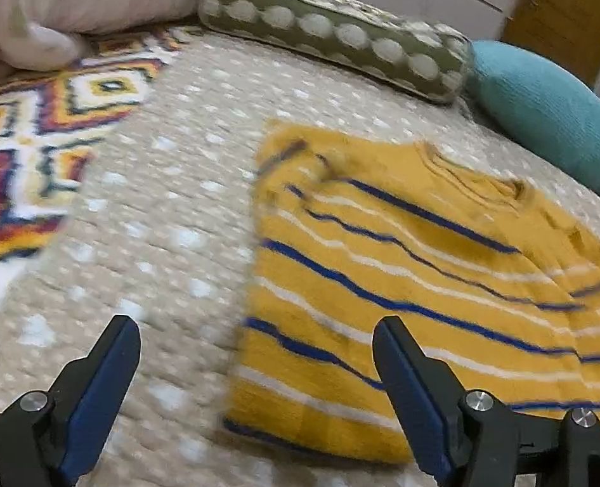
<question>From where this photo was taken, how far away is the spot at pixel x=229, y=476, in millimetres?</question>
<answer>131mm</answer>
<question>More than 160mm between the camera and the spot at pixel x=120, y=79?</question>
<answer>yes</answer>
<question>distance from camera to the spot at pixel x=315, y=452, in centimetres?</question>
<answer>15.0cm</answer>
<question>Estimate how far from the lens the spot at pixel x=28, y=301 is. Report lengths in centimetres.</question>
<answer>14.9cm</answer>
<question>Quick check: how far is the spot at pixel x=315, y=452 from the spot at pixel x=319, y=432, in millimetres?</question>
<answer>20mm</answer>
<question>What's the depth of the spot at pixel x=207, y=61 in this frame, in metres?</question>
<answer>0.416m</answer>
